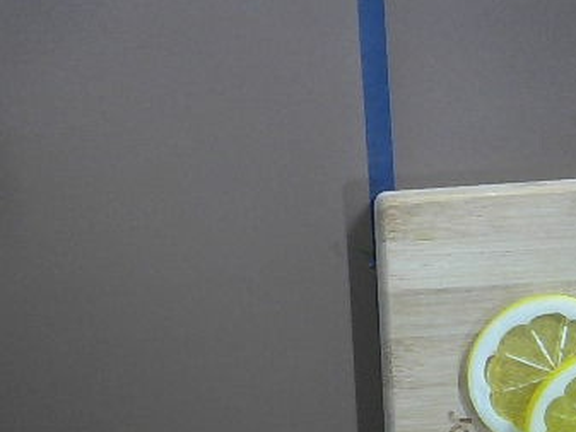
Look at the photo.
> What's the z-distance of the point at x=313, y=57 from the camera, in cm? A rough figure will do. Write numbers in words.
Thirty-one centimetres
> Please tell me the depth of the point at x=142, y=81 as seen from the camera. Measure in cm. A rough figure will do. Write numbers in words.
Thirty-one centimetres
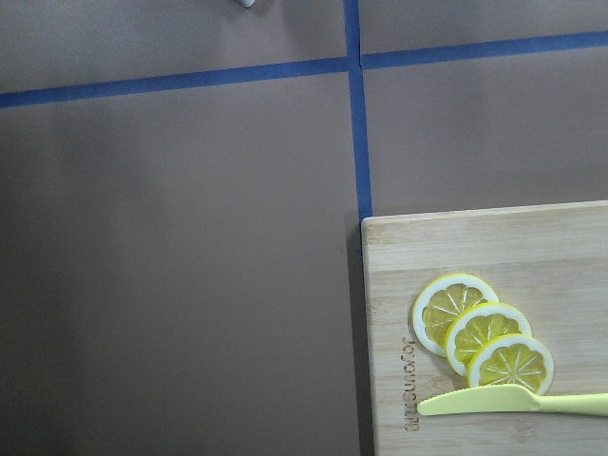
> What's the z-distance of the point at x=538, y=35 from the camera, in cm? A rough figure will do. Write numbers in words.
Twenty-nine centimetres
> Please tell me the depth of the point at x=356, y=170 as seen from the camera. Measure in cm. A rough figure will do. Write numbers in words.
Thirty-one centimetres
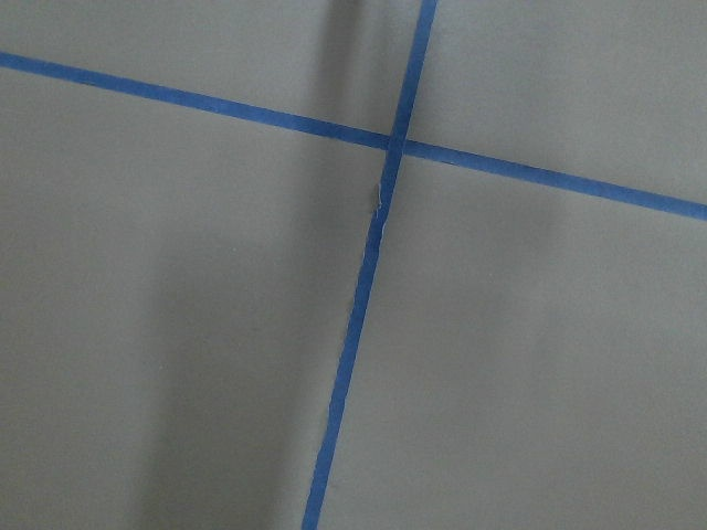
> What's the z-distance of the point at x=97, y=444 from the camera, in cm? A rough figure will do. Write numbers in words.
Thirty-three centimetres
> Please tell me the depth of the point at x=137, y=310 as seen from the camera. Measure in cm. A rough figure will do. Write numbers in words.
Thirty-three centimetres
